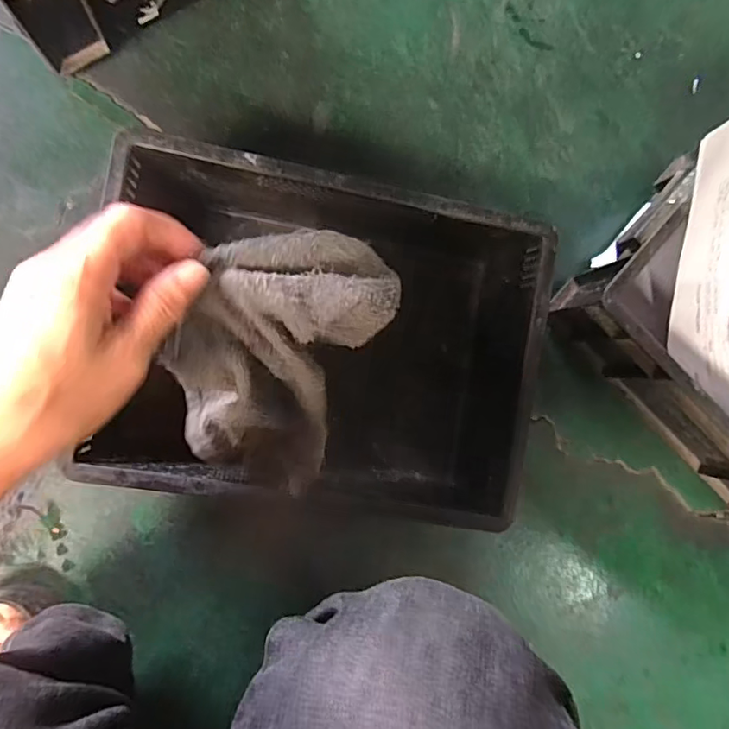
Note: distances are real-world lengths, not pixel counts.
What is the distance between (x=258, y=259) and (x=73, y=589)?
0.387 metres

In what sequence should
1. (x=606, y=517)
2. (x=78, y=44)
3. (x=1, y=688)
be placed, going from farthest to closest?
(x=606, y=517) → (x=78, y=44) → (x=1, y=688)

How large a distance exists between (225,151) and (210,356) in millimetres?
182

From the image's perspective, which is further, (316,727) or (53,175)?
(53,175)

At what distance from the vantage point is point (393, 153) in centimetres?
53.8

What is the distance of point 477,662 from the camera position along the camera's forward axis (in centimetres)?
19.0

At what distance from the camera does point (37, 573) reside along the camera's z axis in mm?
477

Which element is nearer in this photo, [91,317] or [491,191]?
[91,317]

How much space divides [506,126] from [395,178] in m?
0.129

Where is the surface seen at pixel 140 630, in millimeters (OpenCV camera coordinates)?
(-200, 238, 486)

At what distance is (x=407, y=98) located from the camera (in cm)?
53.7

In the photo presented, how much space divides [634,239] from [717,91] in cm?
26.6

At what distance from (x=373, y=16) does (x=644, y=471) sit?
1.774ft

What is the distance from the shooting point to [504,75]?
1.830 ft

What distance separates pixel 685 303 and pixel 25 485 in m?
0.622

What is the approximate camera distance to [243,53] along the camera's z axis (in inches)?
20.20

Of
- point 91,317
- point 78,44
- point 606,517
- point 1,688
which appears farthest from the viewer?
point 606,517

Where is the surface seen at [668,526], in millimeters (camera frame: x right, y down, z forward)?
(326, 174, 583)

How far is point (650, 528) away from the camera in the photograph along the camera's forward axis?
58.1 centimetres

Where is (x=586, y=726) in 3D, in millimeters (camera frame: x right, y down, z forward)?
(232, 379, 569)

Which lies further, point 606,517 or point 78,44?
point 606,517

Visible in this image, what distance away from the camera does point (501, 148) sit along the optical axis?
0.558 meters

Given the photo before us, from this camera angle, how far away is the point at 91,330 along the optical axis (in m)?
0.217
